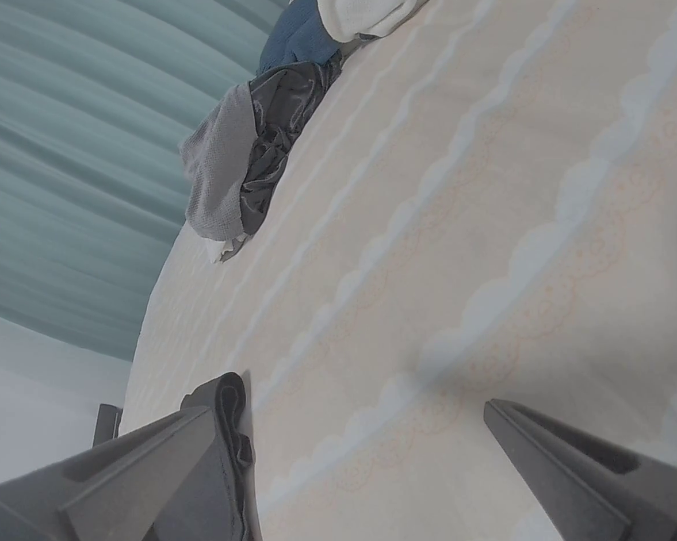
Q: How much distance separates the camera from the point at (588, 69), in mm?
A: 95 mm
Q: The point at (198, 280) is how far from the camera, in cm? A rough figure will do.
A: 56 cm
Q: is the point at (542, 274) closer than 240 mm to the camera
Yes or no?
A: yes
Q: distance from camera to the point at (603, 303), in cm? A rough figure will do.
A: 8 cm
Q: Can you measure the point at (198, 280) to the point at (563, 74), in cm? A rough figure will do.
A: 60 cm
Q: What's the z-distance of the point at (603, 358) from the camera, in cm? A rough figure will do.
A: 7 cm
